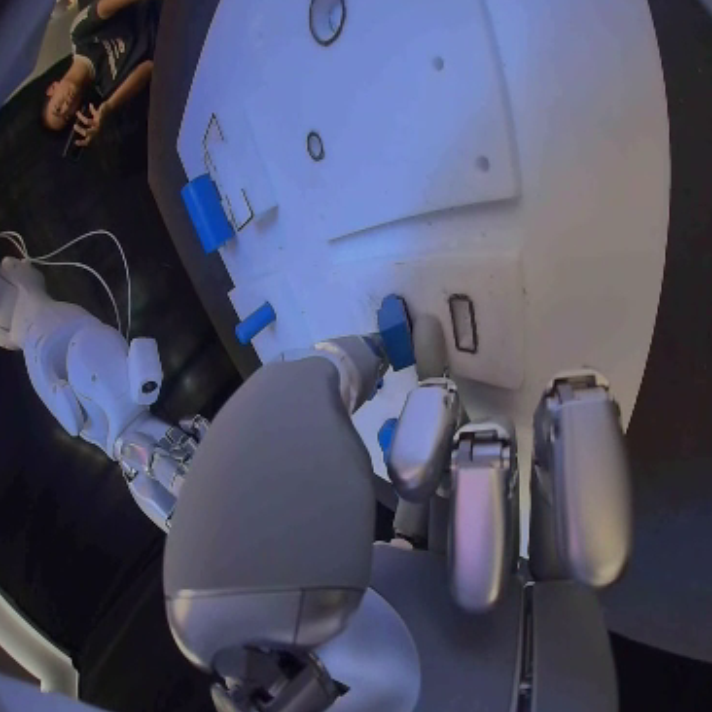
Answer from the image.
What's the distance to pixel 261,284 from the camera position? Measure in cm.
23.4 cm
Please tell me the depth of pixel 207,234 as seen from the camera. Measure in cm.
22.7 cm
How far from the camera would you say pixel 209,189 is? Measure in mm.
215 mm
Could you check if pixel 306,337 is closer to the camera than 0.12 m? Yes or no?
No
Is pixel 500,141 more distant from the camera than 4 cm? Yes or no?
Yes
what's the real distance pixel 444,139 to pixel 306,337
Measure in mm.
179 mm
